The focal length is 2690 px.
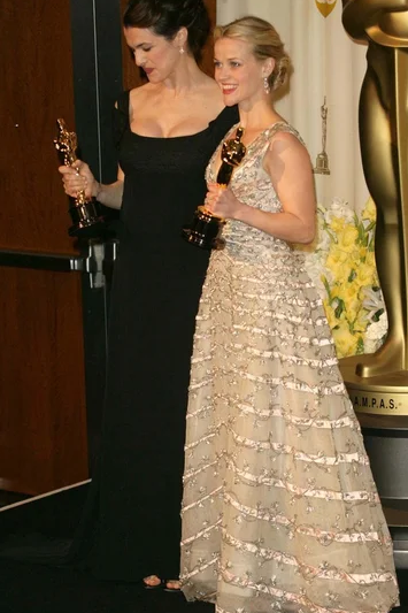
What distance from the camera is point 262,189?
23.8 ft

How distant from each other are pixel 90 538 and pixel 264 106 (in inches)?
69.2

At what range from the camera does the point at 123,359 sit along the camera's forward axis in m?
8.05

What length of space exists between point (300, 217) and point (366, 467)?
29.1 inches

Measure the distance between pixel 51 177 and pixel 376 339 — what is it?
154cm

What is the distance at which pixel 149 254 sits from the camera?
7.93 m

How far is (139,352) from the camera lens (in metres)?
8.00

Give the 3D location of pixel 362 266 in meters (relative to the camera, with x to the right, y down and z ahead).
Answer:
(0.55, -0.14, 9.37)

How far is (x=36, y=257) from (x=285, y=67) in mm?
2980

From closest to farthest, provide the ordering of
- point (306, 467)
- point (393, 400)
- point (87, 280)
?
1. point (306, 467)
2. point (393, 400)
3. point (87, 280)

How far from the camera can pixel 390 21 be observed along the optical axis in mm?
8261

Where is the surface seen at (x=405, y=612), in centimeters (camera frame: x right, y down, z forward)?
(56, 85, 745)

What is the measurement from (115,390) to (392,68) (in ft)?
4.39

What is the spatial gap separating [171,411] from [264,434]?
80 centimetres

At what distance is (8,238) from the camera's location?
10.4m

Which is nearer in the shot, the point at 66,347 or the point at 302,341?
the point at 302,341

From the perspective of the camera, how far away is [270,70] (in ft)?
24.0

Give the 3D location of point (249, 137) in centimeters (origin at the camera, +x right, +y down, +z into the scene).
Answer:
(13, -46, 735)

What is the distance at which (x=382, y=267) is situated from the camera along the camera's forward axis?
28.9ft

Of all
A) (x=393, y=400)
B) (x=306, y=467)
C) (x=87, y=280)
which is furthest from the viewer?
(x=87, y=280)

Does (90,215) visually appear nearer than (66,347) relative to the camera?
Yes

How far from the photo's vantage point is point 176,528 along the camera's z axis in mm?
8084
